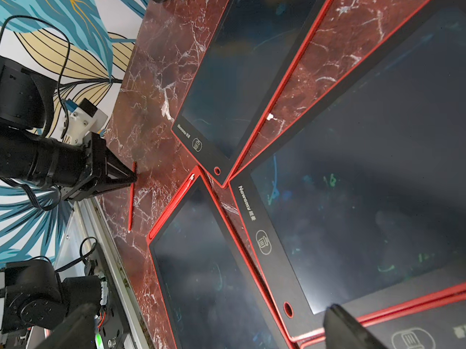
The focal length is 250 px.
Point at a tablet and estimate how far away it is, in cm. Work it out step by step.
Pixel: (404, 193)
Endpoints: (381, 43), (464, 280)
Size in pixels = √((464 − 381)² + (280 − 43)²) = 251 px
True size ≈ 14.6 cm
Depth = focal length × true size ÷ size in pixels = 250 × 14.6 ÷ 251 = 14.5 cm
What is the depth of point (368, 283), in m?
0.160
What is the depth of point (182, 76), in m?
0.370
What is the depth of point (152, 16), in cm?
48.3
